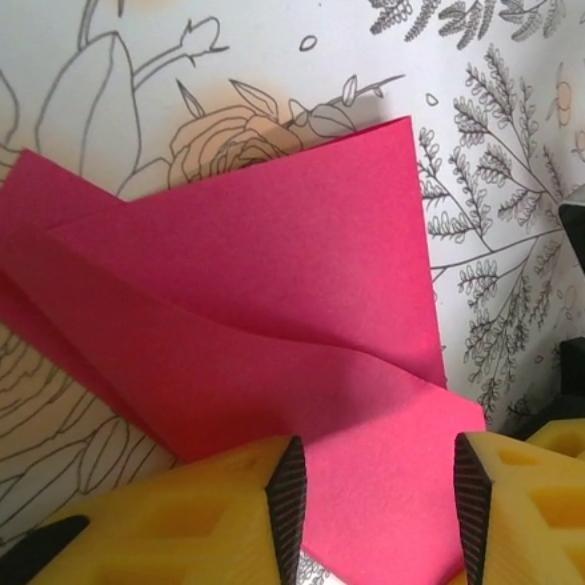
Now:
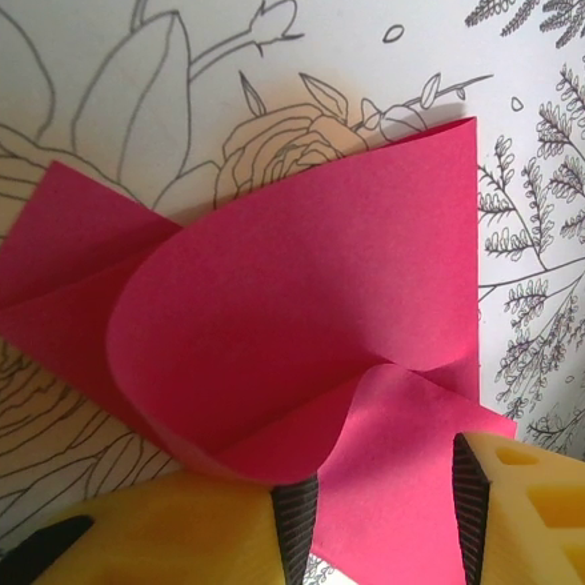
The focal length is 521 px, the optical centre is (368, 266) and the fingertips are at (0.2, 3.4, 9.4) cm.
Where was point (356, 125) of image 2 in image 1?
[287, 123]
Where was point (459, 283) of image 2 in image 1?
[415, 269]
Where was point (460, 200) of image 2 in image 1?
[405, 190]
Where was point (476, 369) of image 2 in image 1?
[441, 351]
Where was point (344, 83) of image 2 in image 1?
[271, 86]
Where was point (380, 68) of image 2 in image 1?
[301, 73]
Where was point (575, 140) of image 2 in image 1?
[493, 130]
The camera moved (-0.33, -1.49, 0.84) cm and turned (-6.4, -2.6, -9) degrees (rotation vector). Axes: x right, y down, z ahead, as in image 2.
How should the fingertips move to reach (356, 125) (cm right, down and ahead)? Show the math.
In image 1: (287, 123)
Lens distortion: small
Corrected for the turn = (287, 123) rotated by (6.4, 2.6, 9) degrees = (337, 50)
Shift in y = 50 - 125 = -75 px
Pixels from centre = 50 - 266 = -216 px
Depth = (focal length · move down - pixels from centre · move ahead) / shift = (521 · (-1.49) - (-216) · 0.84) / (-75) = (-776.29 - (-181.44)) / (-75) = -594.85 / (-75) = 7.9 cm
Right of the camera = (x - centre x) · depth / focal length = (356 - 368) · 7.9 / 521 = -0.2 cm
Down from the camera = (y - centre y) · depth / focal length = (125 - 266) · 7.9 / 521 = -2.1 cm
Offset = (right, down, depth) - fingertips = (-0.2, -2.1, 7.9) - (0.2, 3.4, 9.4) = (-0.4, -5.5, -1.5) cm
Is that point where the fingertips would close? no
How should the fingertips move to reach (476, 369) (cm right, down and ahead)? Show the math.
In image 1: (441, 351)
Lens distortion: small
Corrected for the turn = (441, 351) rotated by (6.4, 2.6, 9) degrees = (454, 305)
Shift in y = 305 - 369 = -64 px
Pixels from centre = 305 - 266 = 39 px
Depth = (focal length · move down - pixels from centre · move ahead) / shift = (521 · (-1.49) - 39 · 0.84) / (-64) = (-776.29 - 32.76) / (-64) = -809.05 / (-64) = 12.6 cm
Right of the camera = (x - centre x) · depth / focal length = (476 - 368) · 12.6 / 521 = 2.6 cm
Down from the camera = (y - centre y) · depth / focal length = (369 - 266) · 12.6 / 521 = 2.5 cm
Offset = (right, down, depth) - fingertips = (2.6, 2.5, 12.6) - (0.2, 3.4, 9.4) = (2.4, -0.9, 3.2) cm
Is that point where the fingertips would close? no
